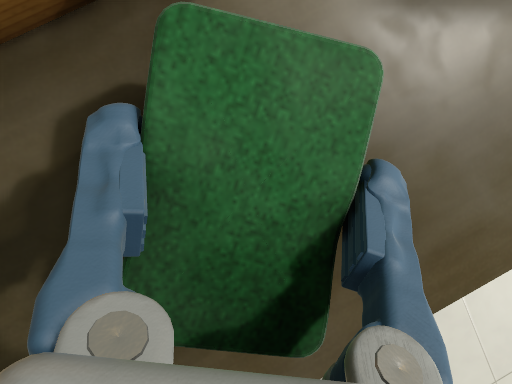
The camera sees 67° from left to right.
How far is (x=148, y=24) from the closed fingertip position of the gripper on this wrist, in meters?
0.078

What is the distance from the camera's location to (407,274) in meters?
0.093

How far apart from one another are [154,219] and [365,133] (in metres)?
0.064

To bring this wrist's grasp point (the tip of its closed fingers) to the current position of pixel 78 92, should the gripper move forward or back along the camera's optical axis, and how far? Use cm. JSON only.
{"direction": "forward", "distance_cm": 3.1}

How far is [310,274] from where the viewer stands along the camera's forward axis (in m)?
0.115

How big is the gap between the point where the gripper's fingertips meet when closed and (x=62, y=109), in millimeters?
84

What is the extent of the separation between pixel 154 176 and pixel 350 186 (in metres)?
0.055

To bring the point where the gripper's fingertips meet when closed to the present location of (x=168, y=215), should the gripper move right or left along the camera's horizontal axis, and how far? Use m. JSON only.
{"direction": "left", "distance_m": 0.023}

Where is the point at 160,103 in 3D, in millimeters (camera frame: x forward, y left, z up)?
(101, 25, 23)

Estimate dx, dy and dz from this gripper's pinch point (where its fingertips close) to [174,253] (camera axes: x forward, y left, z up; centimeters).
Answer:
(-1.5, 2.1, -2.7)

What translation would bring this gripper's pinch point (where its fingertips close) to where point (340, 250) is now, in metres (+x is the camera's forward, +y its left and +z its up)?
(0.057, -0.041, -0.037)

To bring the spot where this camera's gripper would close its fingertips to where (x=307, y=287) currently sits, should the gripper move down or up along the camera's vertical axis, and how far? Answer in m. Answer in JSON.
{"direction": "down", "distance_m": 0.038}

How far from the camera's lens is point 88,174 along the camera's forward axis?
0.091 meters

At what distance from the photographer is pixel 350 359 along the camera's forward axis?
71 mm

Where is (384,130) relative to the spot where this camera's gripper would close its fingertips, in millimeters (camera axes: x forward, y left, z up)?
(54, -60, 19)

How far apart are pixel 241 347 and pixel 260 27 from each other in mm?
91

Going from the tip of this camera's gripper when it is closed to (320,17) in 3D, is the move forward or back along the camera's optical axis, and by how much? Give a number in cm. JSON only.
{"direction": "forward", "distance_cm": 4.3}

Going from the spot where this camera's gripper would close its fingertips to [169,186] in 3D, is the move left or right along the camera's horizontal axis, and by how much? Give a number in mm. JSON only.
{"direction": "left", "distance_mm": 22}

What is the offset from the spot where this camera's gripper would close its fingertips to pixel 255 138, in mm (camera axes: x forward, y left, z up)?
(-16, -1, 5)

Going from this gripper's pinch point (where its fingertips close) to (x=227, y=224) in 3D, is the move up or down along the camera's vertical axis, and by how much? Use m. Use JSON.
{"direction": "down", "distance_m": 0.019}
